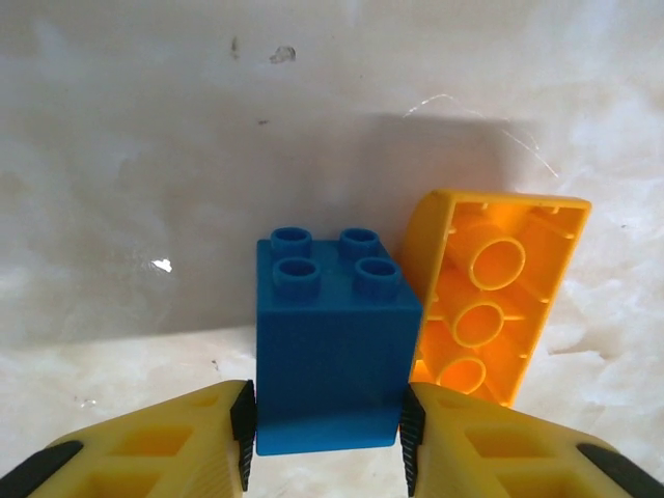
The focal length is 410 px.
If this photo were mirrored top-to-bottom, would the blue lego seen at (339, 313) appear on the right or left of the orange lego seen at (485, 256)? left
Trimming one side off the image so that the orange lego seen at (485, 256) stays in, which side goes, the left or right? left
